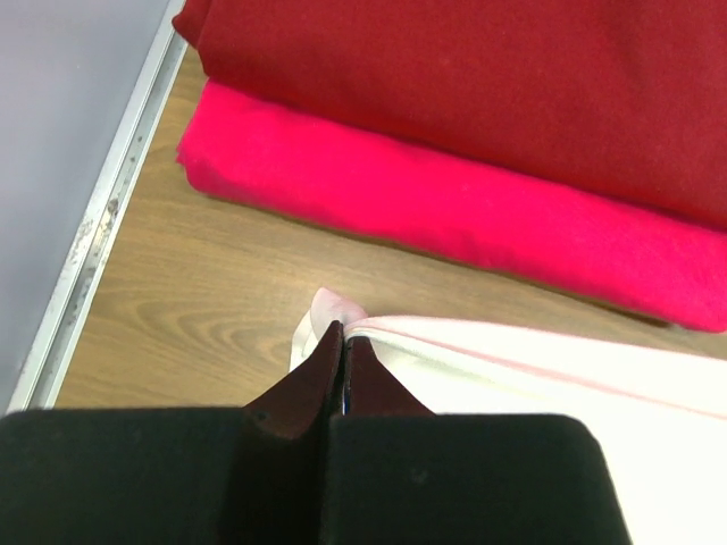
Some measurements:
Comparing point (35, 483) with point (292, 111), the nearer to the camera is point (35, 483).
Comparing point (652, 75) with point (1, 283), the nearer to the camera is point (652, 75).
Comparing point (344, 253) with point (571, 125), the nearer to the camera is point (571, 125).
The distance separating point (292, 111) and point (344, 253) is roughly 2.9 inches.
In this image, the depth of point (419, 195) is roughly 7.9 inches.
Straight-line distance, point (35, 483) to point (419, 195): 7.3 inches.
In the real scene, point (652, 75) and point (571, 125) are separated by 1.6 inches, point to point.
